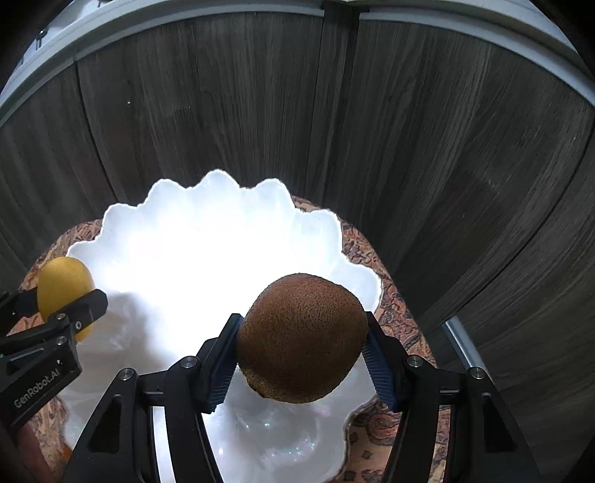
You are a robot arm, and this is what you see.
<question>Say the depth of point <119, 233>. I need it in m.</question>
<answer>0.181</answer>
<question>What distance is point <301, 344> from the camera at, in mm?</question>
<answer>81</answer>
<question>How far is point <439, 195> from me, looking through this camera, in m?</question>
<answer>0.231</answer>
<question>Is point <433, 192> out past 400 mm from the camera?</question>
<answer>Nope</answer>
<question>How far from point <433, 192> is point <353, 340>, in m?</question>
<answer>0.235</answer>
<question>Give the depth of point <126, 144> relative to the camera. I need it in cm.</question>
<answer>26.3</answer>
